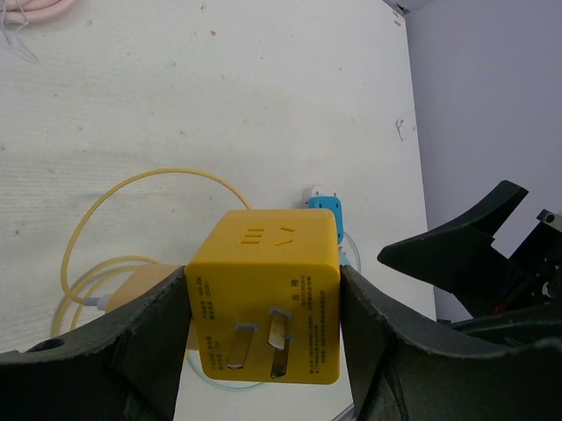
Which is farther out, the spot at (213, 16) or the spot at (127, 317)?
Farther: the spot at (213, 16)
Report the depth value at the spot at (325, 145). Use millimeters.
The depth is 502 mm.
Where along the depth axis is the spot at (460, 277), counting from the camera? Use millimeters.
It's about 267 mm away.
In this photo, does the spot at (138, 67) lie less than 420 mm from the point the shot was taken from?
Yes
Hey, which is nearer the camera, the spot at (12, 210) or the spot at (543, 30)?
The nearer one is the spot at (12, 210).
